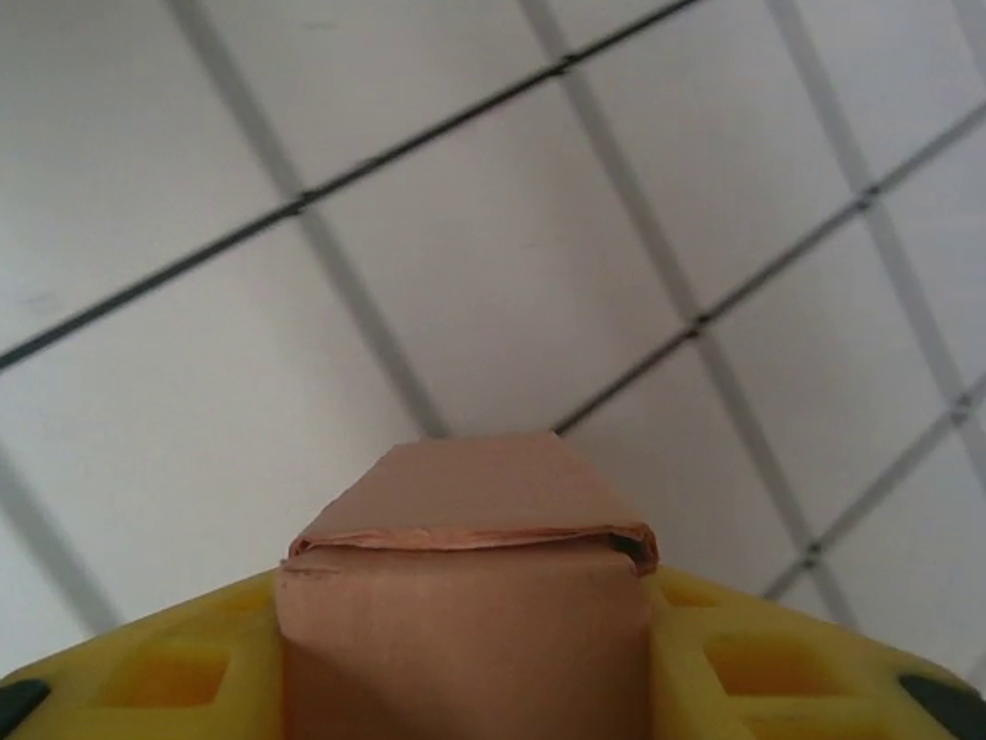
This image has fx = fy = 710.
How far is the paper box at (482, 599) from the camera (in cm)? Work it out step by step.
True size ≈ 3.8 cm
Endpoints: (276, 599), (642, 599)
Size in the image = 642 − 276 = 366 px
Distance = focal length × true size / size in the image = 710 × 3.8 / 366 = 7.4 cm
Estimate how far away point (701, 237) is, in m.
0.25
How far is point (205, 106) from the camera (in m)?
0.19
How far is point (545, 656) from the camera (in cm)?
7.4
